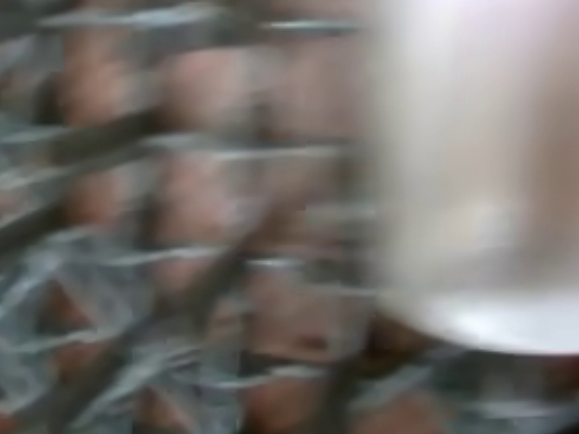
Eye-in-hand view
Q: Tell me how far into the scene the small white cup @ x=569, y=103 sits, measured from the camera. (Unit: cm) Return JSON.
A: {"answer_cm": 12.1}
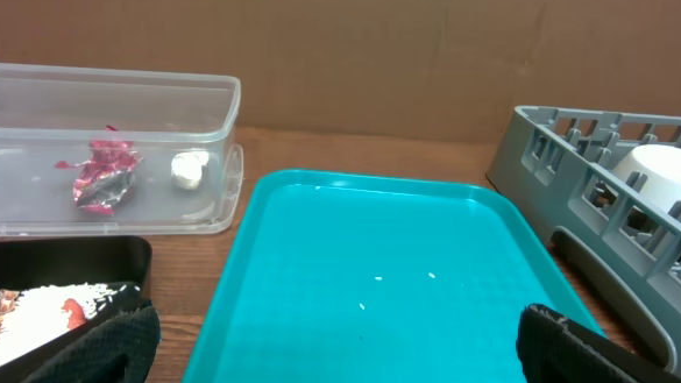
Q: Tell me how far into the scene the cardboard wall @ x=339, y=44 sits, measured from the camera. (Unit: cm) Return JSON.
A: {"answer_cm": 53.9}
